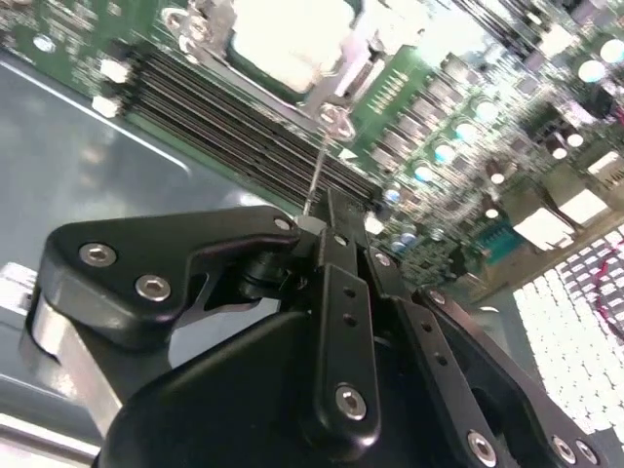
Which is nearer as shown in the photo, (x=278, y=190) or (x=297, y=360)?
(x=297, y=360)

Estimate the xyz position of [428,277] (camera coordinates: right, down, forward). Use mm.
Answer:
(79, 31, 260)

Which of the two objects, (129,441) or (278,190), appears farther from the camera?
(278,190)

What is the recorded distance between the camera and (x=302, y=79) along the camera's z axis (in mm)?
178

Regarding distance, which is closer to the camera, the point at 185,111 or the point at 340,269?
the point at 340,269

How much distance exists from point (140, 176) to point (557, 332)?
0.703 feet

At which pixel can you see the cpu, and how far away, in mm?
(293, 40), 168 mm

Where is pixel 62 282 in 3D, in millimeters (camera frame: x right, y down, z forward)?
(-43, 9, 67)

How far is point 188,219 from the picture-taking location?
9.5 centimetres

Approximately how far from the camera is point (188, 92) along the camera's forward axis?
0.195m

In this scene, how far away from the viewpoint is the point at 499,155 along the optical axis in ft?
0.648

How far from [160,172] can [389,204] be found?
12.8 centimetres

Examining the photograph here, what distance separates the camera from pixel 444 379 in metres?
0.079

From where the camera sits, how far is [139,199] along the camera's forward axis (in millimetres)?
189

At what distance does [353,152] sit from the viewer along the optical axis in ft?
0.681

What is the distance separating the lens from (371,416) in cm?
6.4

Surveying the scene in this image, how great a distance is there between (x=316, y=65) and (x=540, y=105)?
4.20 inches

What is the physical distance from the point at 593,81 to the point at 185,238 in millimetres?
187

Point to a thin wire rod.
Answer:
(316, 175)
